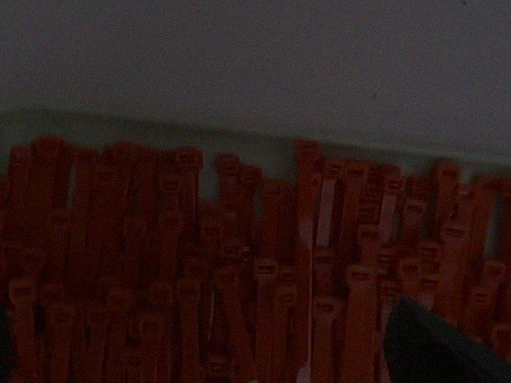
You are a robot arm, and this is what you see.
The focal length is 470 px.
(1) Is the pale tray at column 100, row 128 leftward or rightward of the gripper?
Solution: Left
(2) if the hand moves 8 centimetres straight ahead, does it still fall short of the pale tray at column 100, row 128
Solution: Yes
